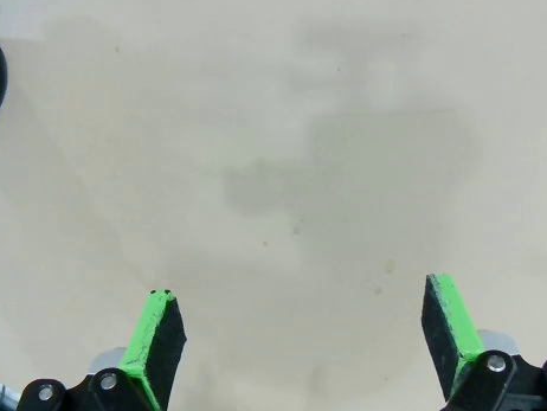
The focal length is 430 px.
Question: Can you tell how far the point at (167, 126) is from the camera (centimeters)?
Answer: 31.0 cm.

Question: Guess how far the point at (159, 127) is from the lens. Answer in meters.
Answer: 0.311 m.

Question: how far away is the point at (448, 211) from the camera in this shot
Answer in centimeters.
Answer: 30.7 cm.

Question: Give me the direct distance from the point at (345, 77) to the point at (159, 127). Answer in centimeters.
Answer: 14.1 cm.

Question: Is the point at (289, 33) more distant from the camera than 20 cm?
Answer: Yes.

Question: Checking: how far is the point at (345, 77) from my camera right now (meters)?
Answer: 0.290 m.

